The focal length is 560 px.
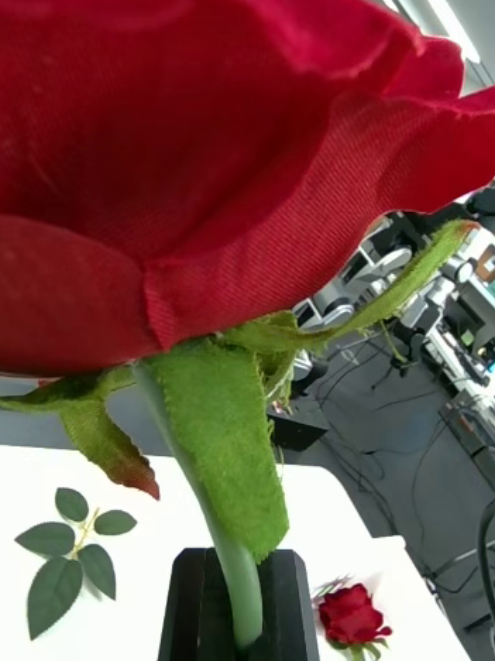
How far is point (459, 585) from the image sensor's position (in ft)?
9.513

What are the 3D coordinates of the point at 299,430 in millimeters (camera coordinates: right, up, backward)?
(237, -450, -2570)

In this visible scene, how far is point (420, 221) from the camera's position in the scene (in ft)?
7.188

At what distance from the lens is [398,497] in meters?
3.089

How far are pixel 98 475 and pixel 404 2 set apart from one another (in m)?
6.310

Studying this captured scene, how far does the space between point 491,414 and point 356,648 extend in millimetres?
2350

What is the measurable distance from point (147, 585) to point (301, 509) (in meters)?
0.377

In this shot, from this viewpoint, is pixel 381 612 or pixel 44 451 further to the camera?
pixel 381 612

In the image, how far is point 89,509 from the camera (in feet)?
2.015

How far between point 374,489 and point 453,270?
1.378 metres

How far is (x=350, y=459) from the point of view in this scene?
2.996 metres

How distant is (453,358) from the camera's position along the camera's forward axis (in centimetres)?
316.2

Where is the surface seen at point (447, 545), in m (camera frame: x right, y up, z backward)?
(1.083, -1.161, -3.080)

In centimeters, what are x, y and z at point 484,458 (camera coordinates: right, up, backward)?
(196.1, -105.3, -466.9)

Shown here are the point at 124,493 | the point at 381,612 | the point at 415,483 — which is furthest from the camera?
the point at 415,483

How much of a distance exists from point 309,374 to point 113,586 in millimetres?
2156

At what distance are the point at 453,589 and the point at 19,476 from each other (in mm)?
2808

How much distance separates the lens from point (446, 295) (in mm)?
2134

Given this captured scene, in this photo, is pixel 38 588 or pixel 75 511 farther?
pixel 75 511

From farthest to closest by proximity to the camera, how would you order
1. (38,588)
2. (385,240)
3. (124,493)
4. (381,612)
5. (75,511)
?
(385,240) > (381,612) > (124,493) > (75,511) > (38,588)

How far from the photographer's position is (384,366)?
466.7 cm

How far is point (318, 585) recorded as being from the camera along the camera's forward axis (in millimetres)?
715

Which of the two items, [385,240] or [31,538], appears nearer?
[31,538]
